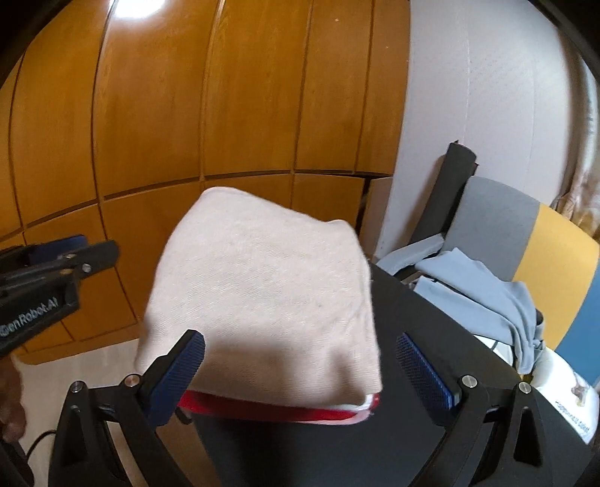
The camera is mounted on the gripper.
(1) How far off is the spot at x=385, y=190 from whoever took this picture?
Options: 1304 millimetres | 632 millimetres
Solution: 1304 millimetres
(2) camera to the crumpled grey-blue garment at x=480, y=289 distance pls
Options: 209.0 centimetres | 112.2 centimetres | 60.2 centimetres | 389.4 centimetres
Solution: 60.2 centimetres
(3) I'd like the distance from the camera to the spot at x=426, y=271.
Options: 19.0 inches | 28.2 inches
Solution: 28.2 inches
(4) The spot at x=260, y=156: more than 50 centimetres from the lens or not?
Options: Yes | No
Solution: Yes
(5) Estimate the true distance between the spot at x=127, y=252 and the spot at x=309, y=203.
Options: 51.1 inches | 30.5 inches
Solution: 30.5 inches
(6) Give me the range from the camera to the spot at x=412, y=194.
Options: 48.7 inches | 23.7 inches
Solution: 48.7 inches
